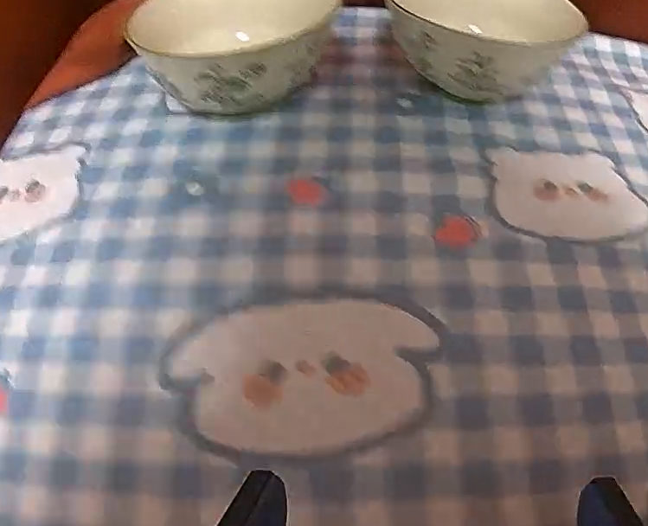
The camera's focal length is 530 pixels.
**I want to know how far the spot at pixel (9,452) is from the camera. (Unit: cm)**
20.0 cm

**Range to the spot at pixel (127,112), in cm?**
33.6 cm

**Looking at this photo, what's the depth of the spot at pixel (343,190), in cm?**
28.3 cm

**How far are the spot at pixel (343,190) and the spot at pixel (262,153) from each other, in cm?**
5.6 cm

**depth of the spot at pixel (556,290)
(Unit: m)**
0.243 m

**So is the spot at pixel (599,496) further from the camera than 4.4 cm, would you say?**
yes

